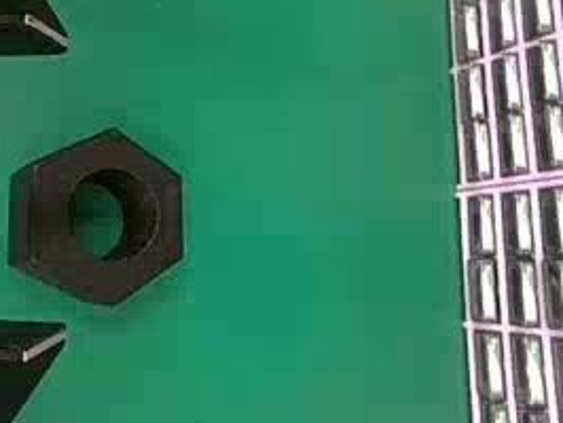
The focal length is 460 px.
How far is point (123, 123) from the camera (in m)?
0.312
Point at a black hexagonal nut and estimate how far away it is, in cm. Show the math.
Pixel: (106, 161)
Endpoints: (96, 136), (96, 303)
Apparent size = 303 − 136 = 167 px
Real size ≈ 8.8 cm
Depth = focal length × real size ÷ apparent size = 460 × 8.8 ÷ 167 = 24.2 cm
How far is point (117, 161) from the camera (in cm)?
25.1
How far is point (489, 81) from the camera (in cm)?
56.9
